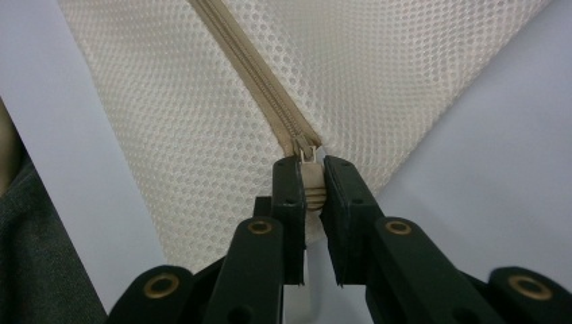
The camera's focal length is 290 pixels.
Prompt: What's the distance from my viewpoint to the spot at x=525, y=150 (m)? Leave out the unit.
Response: 0.133

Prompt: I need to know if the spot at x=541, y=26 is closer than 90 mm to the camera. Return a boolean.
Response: False

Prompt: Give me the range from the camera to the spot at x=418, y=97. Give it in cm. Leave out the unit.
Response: 13.6

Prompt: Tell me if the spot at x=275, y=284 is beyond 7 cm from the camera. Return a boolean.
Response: False

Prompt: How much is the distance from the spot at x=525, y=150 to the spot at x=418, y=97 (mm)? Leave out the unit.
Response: 54

